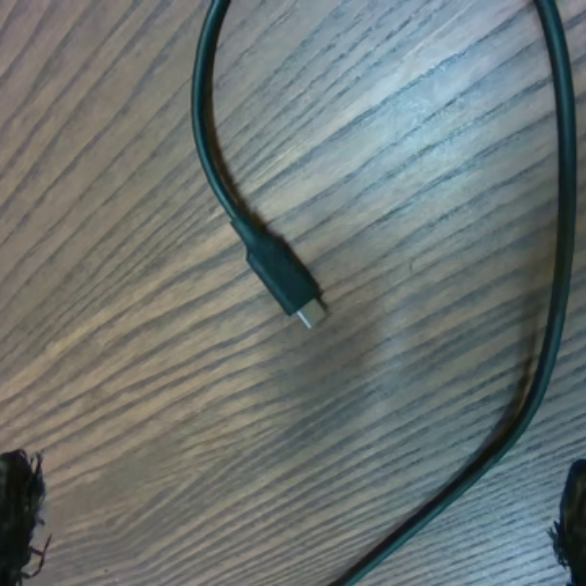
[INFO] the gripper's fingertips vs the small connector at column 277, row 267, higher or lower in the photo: lower
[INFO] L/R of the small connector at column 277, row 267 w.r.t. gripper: left
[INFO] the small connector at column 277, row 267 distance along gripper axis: 8 centimetres
